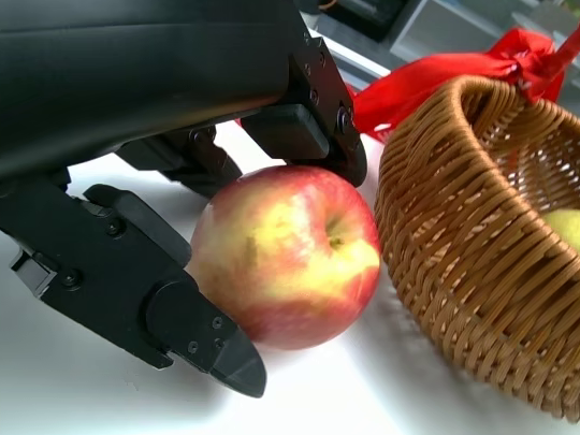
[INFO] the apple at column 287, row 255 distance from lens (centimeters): 12.3
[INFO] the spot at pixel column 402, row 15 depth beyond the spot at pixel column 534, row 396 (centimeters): 320.6
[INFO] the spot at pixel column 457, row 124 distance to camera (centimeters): 16.7
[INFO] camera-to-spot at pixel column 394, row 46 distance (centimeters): 350.2
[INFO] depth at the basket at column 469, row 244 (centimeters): 15.7
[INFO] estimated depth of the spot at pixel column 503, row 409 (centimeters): 19.8
